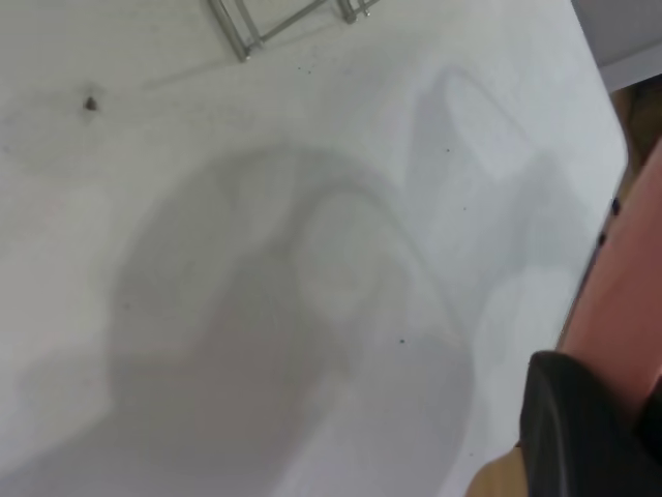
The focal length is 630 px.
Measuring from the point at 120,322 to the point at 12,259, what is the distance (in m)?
0.036

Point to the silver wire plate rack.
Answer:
[243,31]

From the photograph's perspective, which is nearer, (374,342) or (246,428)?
(246,428)

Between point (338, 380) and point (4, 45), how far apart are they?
0.171 m

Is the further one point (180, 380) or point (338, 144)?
point (338, 144)

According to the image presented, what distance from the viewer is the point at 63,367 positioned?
7.20 inches

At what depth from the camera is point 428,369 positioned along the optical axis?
0.321 meters

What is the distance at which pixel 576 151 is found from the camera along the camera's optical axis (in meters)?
0.544

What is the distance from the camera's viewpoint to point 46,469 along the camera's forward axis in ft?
0.572

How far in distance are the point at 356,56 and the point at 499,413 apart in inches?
8.44

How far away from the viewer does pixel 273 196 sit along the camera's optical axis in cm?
25.8

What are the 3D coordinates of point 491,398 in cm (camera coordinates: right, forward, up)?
(8.8, 36.4, -8.1)

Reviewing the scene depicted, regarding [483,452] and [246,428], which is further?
[483,452]

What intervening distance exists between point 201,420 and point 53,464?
50 mm

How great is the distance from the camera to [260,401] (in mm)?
234

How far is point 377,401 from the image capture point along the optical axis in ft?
0.937

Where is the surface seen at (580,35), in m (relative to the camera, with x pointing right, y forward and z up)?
(0.231, 0.610, 0.210)

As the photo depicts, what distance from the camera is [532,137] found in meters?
0.476
